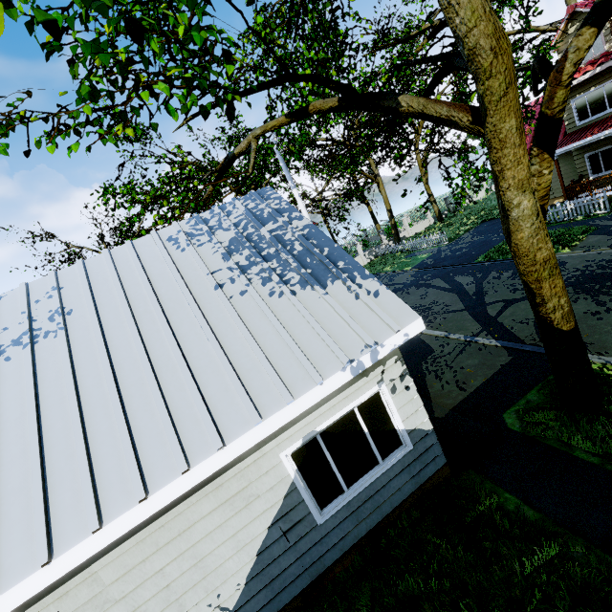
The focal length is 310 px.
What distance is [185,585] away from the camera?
4074 mm

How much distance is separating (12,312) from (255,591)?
19.7 feet

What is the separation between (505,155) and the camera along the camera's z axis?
14.5ft

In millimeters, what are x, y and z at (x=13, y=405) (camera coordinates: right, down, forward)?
(-4050, 1385, 4242)

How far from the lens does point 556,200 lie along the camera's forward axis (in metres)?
20.2

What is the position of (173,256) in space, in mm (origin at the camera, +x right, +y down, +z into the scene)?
(-2577, -958, 5953)

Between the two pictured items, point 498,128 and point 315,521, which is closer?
point 498,128

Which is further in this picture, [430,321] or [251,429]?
[430,321]

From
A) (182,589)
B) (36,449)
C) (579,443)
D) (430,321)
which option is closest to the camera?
(36,449)

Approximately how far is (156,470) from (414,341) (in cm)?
989

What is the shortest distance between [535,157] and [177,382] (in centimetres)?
630

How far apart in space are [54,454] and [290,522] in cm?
329

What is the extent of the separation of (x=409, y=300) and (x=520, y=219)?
1168 centimetres

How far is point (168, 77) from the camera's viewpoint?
2.98 m

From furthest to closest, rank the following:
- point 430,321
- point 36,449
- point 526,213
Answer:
point 430,321, point 526,213, point 36,449

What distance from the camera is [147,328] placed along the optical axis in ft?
16.1

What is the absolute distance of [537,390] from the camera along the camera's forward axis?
6.77m

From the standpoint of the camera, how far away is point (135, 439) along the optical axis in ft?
12.6

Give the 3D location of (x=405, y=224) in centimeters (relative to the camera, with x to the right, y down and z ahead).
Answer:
(1101, -901, 3372)

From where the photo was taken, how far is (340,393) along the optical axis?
4.80 m

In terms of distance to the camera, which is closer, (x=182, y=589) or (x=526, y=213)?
(x=182, y=589)

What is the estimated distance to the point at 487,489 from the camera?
17.2ft

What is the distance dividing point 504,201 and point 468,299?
30.2 feet
